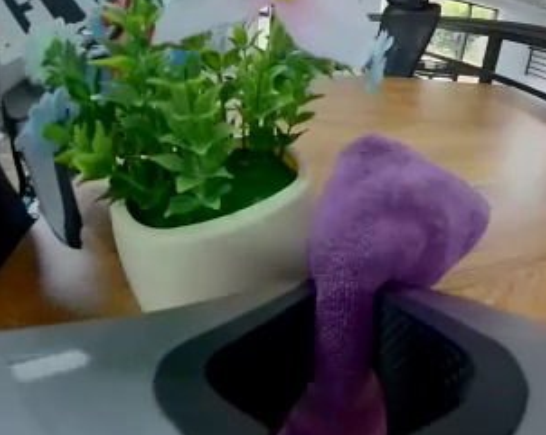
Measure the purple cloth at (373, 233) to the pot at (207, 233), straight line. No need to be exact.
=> About 7 cm
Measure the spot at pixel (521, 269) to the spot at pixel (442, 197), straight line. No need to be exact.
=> About 15 cm
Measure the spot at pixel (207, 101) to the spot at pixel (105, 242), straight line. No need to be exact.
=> About 19 cm
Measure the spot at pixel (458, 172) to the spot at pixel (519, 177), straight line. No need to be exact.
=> About 9 cm
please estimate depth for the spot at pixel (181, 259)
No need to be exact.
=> About 12 cm
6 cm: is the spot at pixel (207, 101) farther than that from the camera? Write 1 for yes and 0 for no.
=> 1
